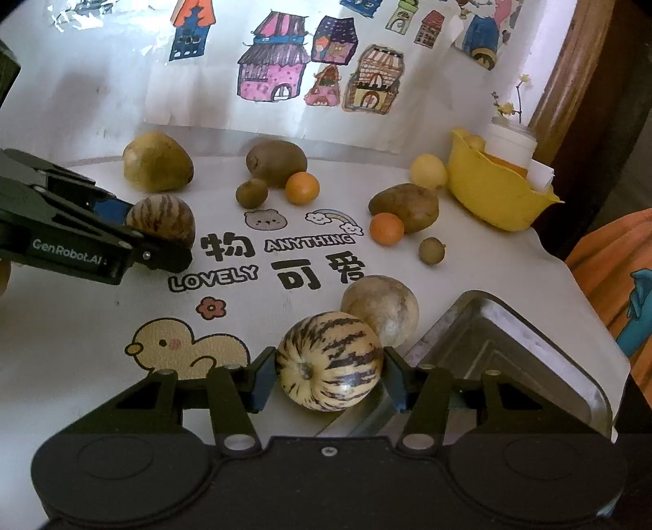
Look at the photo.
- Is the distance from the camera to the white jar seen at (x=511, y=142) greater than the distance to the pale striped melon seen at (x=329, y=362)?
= yes
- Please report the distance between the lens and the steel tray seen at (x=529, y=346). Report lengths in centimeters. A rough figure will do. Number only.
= 24
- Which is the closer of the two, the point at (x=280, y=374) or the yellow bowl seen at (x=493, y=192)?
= point at (x=280, y=374)
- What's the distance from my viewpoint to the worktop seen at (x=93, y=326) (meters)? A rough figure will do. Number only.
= 0.14
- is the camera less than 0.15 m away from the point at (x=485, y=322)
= no
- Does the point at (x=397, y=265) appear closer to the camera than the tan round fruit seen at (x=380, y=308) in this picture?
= no
